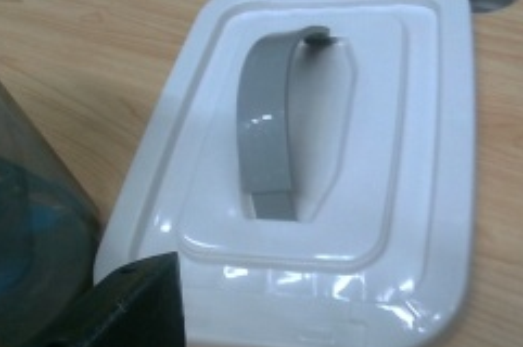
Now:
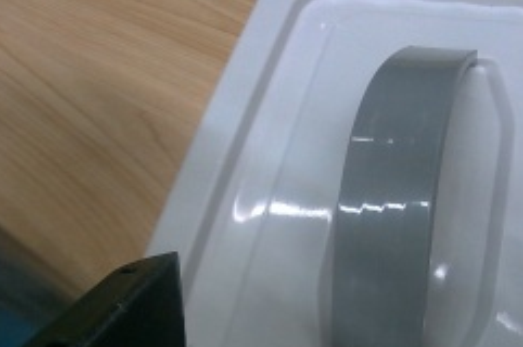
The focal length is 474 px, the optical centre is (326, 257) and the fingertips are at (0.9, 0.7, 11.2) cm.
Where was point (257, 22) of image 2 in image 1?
[194, 34]
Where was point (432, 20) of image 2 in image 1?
[310, 19]
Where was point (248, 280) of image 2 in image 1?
[195, 177]
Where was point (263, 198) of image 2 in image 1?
[203, 133]
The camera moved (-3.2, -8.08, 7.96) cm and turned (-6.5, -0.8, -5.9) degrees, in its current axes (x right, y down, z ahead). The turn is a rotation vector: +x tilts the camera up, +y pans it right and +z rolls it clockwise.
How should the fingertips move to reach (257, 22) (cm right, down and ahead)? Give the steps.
Match in image 1: (194, 34)
Lens distortion: small
With the camera's turn undone = (194, 34) rotated by (6.5, 0.8, 5.9) degrees = (221, -48)
Disparity in y = -48 - 22 = -70 px
Pixels from centre = -48 - 257 = -305 px
Depth = (focal length × move down - pixels from centre × move ahead) / disparity = (474 × (-8.08) - (-305) × 7.96) / (-70) = (-3829.92 - (-2427.8)) / (-70) = -1402.12 / (-70) = 20.0 cm
Right of the camera = (x - centre x) × depth / focal length = (257 - 326) × 20.0 / 474 = -2.9 cm
Down from the camera = (y - centre y) × depth / focal length = (22 - 257) × 20.0 / 474 = -9.9 cm
Offset = (right, down, depth) - fingertips = (-2.9, -9.9, 20.0) - (0.9, 0.7, 11.2) = (-3.8, -10.6, 8.8) cm
Is that point where the fingertips would close? no
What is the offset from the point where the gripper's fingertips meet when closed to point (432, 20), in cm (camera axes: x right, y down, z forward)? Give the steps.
Match in image 1: (310, 19)
Lens distortion: small
With the camera's turn undone = (310, 19) rotated by (6.5, 0.8, 5.9) degrees = (345, -53)
Disparity in x = 345 - 432 = -87 px
Pixels from centre = 345 - 326 = 19 px
Depth = (focal length × move right - pixels from centre × move ahead) / disparity = (474 × (-3.2) - 19 × 7.96) / (-87) = (-1516.8 - 151.24) / (-87) = -1668.04 / (-87) = 19.2 cm
Right of the camera = (x - centre x) × depth / focal length = (432 - 326) × 19.2 / 474 = 4.3 cm
Down from the camera = (y - centre y) × depth / focal length = (20 - 257) × 19.2 / 474 = -9.6 cm
Offset = (right, down, depth) - fingertips = (4.3, -9.6, 19.2) - (0.9, 0.7, 11.2) = (3.4, -10.3, 8.0) cm
Is that point where the fingertips would close? no
